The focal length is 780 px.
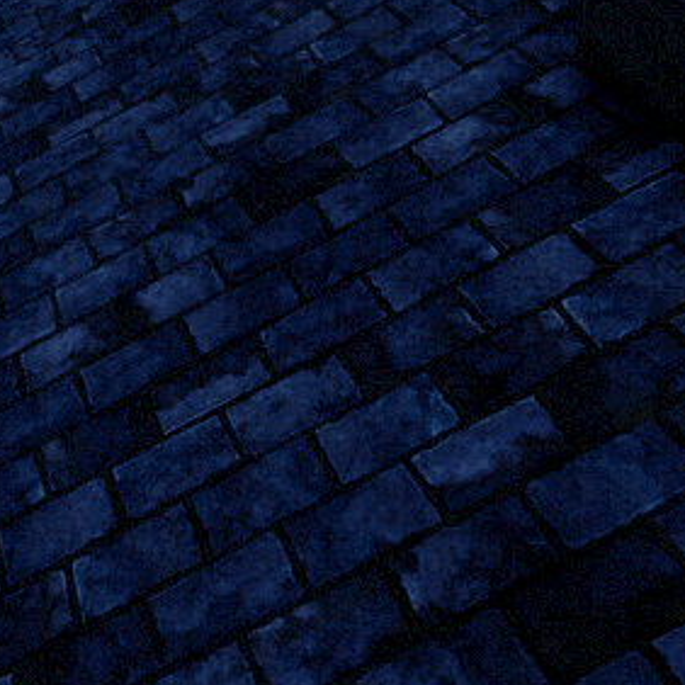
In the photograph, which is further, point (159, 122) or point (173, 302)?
point (159, 122)

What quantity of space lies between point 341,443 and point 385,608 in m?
0.41

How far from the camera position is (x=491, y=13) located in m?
2.95

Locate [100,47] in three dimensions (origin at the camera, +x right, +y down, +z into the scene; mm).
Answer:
(-1124, -1384, 3346)

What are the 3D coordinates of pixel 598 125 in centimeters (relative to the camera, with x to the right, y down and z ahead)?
(78, -70, 259)

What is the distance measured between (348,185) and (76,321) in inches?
40.6

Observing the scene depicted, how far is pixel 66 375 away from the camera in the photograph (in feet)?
7.97

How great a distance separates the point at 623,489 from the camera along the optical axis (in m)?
2.03

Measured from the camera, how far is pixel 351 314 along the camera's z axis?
93.6 inches

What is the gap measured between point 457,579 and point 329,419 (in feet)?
1.63

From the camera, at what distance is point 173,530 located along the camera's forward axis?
2122mm

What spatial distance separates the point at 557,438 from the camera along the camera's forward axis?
2.11 m

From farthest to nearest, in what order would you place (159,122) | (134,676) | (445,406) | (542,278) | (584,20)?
(159,122), (584,20), (542,278), (445,406), (134,676)

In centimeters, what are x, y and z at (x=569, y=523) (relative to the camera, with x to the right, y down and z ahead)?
(48, 39, 200)

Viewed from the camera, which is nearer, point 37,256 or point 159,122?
point 37,256

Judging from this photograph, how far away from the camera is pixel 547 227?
242 cm

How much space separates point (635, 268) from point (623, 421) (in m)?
0.45

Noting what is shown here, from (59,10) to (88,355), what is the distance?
2167mm

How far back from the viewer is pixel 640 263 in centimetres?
232

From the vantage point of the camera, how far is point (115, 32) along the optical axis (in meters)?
3.38

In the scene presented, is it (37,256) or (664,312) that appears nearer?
(664,312)

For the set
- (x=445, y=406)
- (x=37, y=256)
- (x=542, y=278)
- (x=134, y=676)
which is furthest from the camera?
(x=37, y=256)

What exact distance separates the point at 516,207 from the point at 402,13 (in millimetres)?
1099
